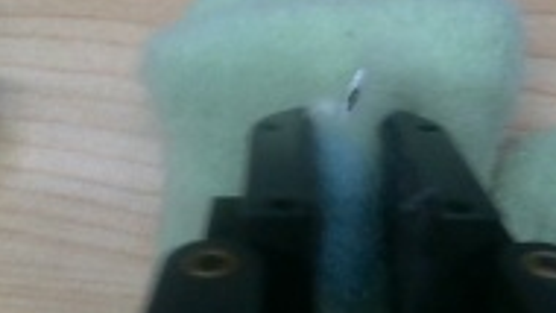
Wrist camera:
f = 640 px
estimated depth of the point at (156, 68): 10.0 cm
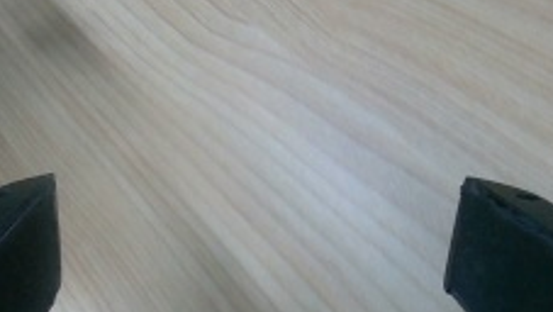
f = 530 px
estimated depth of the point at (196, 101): 19.2 cm
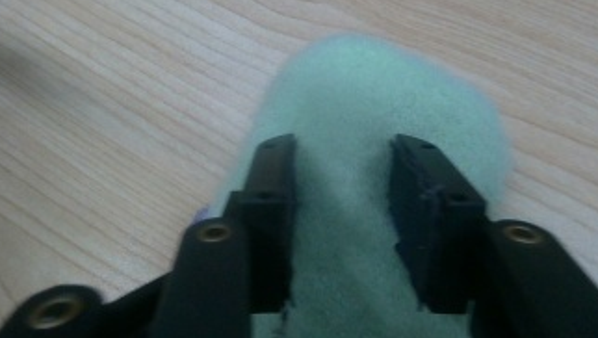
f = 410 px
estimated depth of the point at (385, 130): 9.1 cm
